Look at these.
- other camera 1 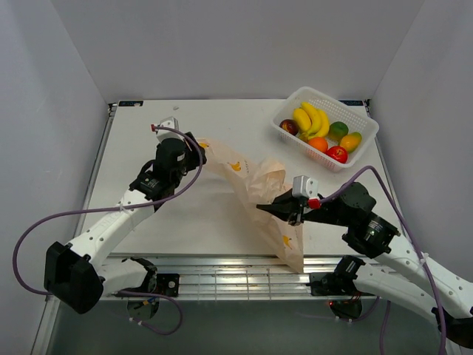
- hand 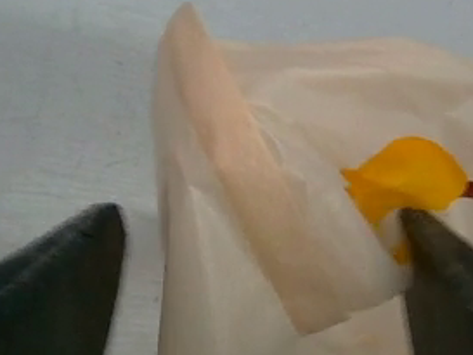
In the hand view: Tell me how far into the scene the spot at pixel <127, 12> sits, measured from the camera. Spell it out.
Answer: Fifteen inches.
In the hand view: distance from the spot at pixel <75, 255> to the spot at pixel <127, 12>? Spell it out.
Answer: Eleven inches.
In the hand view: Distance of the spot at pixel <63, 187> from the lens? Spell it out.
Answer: Thirteen inches.
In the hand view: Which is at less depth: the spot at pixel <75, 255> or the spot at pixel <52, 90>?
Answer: The spot at pixel <75, 255>.
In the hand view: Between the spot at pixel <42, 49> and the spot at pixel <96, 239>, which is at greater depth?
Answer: The spot at pixel <42, 49>.
